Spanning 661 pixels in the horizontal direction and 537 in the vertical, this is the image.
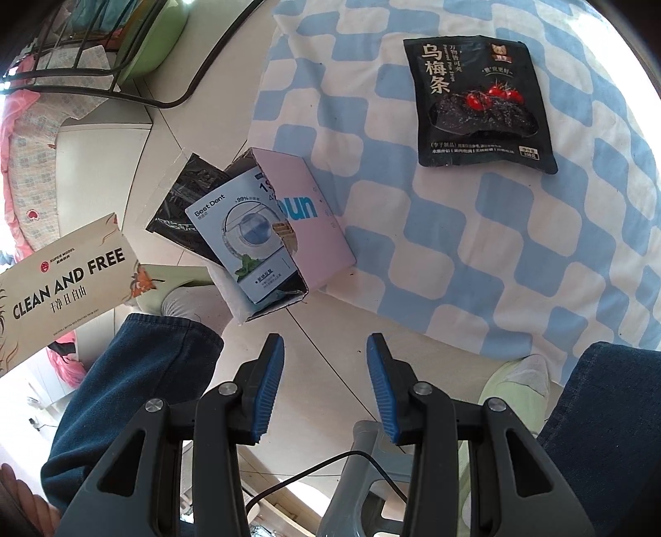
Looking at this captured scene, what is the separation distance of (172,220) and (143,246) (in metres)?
0.526

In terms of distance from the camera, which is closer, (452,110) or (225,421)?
(225,421)

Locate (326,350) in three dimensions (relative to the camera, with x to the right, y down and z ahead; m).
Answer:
(0.000, 0.105, 0.365)

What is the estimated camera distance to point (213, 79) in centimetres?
32.9

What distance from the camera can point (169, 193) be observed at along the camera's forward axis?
22.0cm

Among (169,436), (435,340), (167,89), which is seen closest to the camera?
(169,436)

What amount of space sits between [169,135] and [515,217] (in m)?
0.642

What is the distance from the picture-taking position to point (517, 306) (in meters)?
0.222

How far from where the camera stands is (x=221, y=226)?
0.212m

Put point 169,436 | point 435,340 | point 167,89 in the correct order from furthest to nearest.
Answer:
point 167,89 > point 435,340 > point 169,436

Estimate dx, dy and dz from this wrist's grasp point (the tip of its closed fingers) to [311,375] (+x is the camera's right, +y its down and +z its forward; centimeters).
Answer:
(-2.7, 12.2, 26.6)

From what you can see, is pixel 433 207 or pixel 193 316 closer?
pixel 433 207

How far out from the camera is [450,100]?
0.190 m

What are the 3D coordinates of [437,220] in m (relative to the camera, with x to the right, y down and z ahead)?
(0.116, -0.061, 0.245)

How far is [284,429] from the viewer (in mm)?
488

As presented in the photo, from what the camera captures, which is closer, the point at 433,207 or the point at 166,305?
the point at 433,207

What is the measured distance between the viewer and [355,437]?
36.6 centimetres

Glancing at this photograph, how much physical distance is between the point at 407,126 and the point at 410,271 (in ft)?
0.534

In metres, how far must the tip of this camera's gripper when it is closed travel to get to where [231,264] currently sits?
0.132

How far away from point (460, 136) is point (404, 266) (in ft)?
0.511

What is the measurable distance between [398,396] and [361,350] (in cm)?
27.1

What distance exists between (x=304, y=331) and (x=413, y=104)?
337 mm

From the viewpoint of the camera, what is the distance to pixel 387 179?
0.848 ft

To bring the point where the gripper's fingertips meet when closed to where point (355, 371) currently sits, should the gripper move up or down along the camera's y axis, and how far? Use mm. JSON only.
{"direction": "down", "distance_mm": 97}

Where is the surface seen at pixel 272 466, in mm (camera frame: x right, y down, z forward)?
(-163, 557, 593)

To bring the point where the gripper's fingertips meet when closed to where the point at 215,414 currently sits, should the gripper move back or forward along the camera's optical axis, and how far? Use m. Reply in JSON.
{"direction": "back", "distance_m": 0.067}

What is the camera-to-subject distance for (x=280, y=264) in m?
0.231
